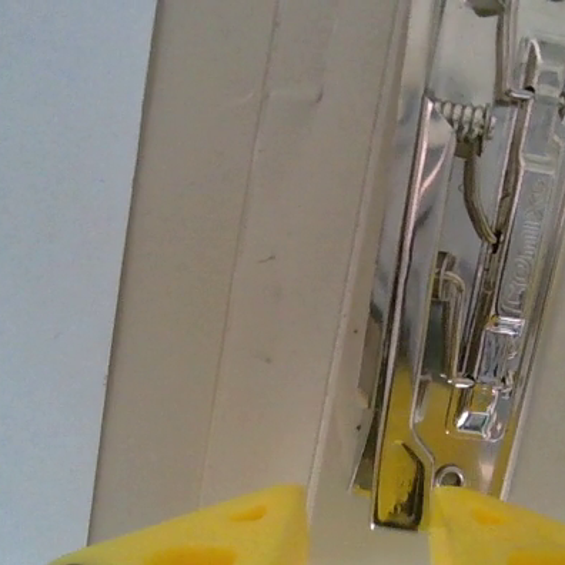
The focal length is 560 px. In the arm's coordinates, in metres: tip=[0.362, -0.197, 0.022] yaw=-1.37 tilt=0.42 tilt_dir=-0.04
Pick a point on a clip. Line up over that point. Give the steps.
Clip: at (504, 286)
Spot straight below the gripper: (368, 505)
Offset right in the image: about 0.024 m
Offset up in the image: about 0.039 m
Image right, in the arm's axes = (cos(yaw), sin(yaw)) = (cos(-1.37), sin(-1.37)) = (0.199, -0.980)
Image up, in the arm's axes = (-sin(yaw), cos(yaw)) = (0.980, 0.199)
Move = offset right * image right + offset up * image up = 0.024 * (0.199, -0.980) + 0.039 * (0.980, 0.199) = (0.043, -0.016) m
New position = tip + move = (0.362, -0.197) + (0.043, -0.016) = (0.405, -0.213) m
Length of the move = sqrt(0.043^2 + (-0.016)^2) = 0.046 m
Lined up before the move (within 0.02 m)? 0.046 >= 0.02, so no
